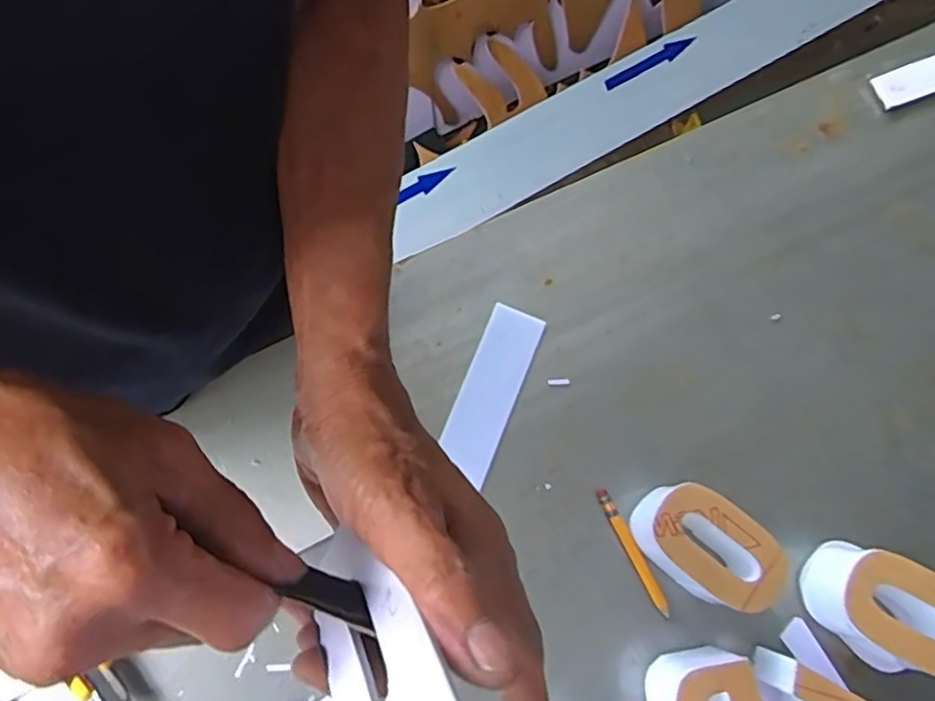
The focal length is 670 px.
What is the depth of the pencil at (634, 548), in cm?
45.1
